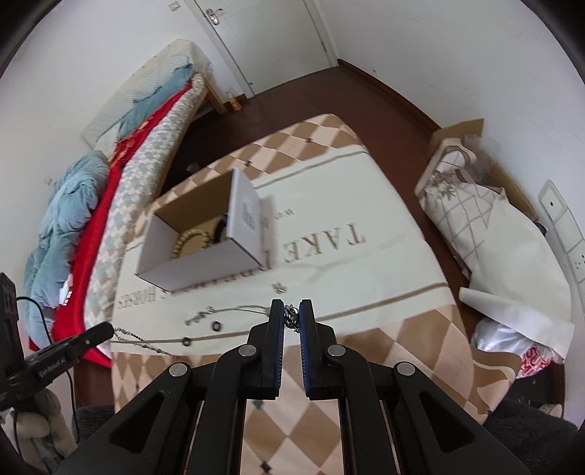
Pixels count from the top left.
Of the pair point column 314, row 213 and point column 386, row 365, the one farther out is point column 314, row 213.
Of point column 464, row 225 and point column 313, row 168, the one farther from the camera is point column 464, row 225.
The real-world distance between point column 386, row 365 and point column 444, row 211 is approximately 455 millimetres.
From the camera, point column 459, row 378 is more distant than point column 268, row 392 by 75 millimetres.
